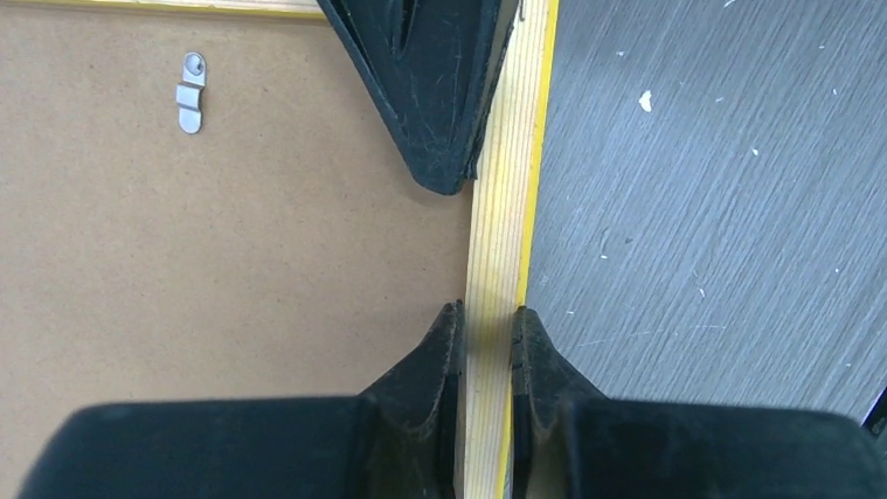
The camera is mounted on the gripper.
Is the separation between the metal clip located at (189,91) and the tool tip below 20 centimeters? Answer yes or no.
Yes
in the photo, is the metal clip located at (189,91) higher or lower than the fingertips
Higher
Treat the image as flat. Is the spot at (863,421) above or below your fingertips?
Below
